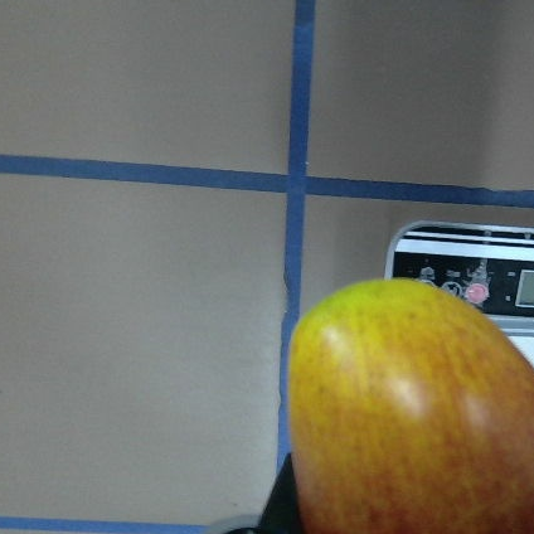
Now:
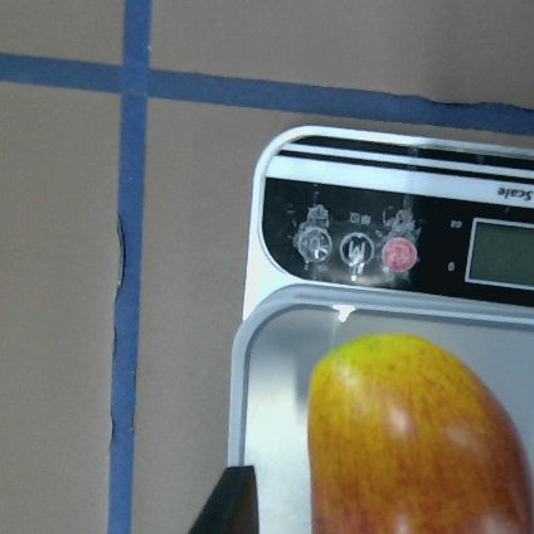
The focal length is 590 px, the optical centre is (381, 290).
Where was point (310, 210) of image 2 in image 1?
[422, 270]
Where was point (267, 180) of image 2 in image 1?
[395, 253]
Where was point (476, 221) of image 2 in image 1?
[523, 271]
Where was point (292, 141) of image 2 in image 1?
[412, 230]
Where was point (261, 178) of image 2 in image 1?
[391, 252]
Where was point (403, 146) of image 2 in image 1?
[481, 230]
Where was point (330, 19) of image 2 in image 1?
[428, 141]
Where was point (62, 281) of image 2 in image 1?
[246, 314]
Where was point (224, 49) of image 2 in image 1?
[358, 162]
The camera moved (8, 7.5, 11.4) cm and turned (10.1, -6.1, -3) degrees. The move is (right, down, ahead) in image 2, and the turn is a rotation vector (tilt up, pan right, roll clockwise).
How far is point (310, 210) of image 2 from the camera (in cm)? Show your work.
In image 1: (422, 270)
Lens distortion: small
Without the rotation = (422, 270) rotated by (-10.1, 6.1, 3) degrees = (485, 379)
Shift in x = 485 - 310 = 175 px
Pixels from centre = 485 - 381 = 104 px
Depth = (focal length * move right - pixels from centre * move ahead) / shift = (590 * 8 - 104 * 11.4) / 175 = (4720 - 1185.6) / 175 = 3534.4 / 175 = 20.2 cm
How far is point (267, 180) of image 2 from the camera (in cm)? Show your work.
In image 1: (395, 253)
Lens distortion: small
Without the rotation = (395, 253) rotated by (-10.1, 6.1, 3) degrees = (458, 360)
Shift in x = 458 - 267 = 191 px
Pixels from centre = 458 - 381 = 77 px
Depth = (focal length * move right - pixels from centre * move ahead) / shift = (590 * 8 - 77 * 11.4) / 191 = (4720 - 877.8) / 191 = 3842.2 / 191 = 20.1 cm
